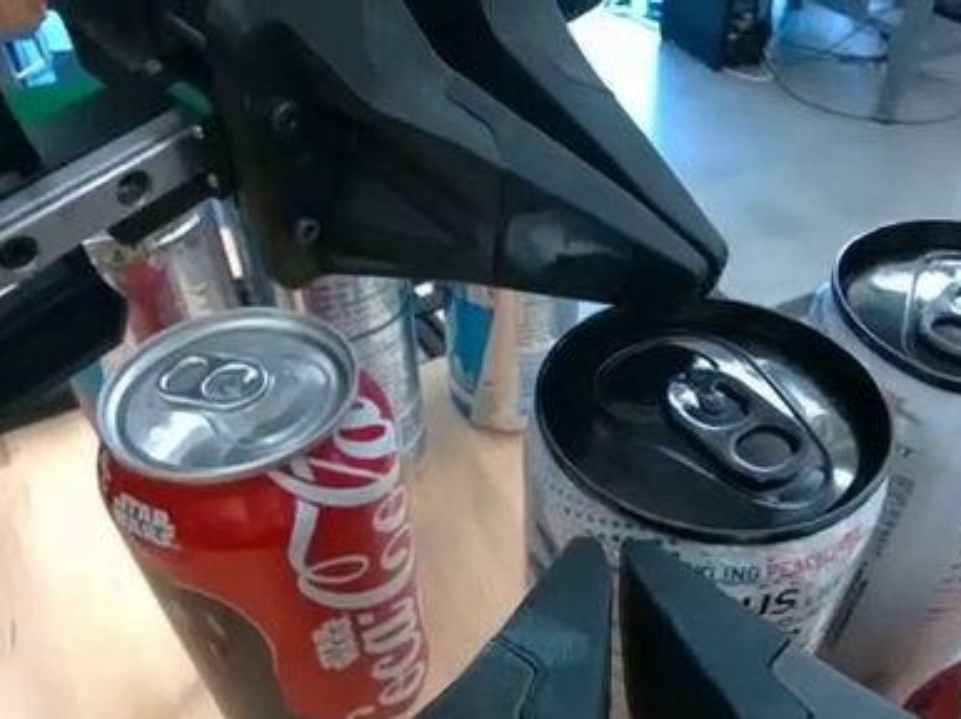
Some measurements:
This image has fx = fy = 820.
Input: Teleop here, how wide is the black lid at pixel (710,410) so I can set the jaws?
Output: 52 mm
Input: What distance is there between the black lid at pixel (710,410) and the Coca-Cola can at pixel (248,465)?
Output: 90 mm
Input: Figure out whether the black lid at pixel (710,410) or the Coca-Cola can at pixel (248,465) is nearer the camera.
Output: the black lid
